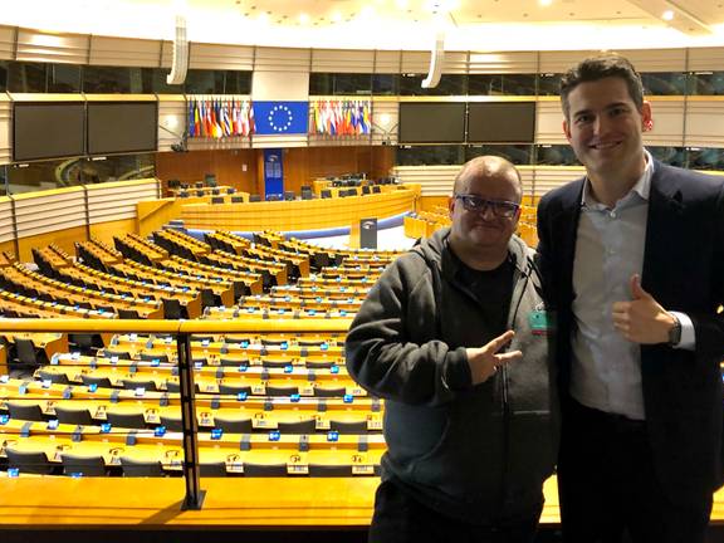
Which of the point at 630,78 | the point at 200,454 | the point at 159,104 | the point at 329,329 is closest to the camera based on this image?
the point at 630,78

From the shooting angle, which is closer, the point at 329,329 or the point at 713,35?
the point at 329,329

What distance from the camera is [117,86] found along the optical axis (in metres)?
23.6

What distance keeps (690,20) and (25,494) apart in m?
23.5

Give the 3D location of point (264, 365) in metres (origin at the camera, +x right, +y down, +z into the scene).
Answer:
(-1.20, 1.16, 9.08)

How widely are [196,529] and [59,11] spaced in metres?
22.1

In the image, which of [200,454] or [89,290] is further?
[89,290]

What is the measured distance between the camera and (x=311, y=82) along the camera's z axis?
28.0 metres

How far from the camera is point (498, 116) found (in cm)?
2887

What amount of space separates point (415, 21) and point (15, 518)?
25989mm

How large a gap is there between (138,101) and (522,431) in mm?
23881

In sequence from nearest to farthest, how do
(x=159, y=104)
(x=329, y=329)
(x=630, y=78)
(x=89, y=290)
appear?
(x=630, y=78)
(x=329, y=329)
(x=89, y=290)
(x=159, y=104)

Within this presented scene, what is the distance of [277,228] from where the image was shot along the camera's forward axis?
24547mm

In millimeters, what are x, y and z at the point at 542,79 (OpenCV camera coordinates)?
(7189, -7637, 28654)

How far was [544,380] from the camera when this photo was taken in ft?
6.96

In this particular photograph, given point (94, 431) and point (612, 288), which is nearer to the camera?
point (612, 288)

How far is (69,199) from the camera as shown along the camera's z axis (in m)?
22.2

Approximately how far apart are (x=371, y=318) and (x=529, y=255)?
0.54 m

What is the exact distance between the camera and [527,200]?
94.2 ft

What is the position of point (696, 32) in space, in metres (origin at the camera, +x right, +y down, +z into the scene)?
(11.31, -8.09, 24.00)

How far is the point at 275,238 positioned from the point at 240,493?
18437 millimetres

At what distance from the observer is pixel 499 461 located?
210 centimetres

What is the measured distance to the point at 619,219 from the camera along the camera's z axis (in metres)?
2.05
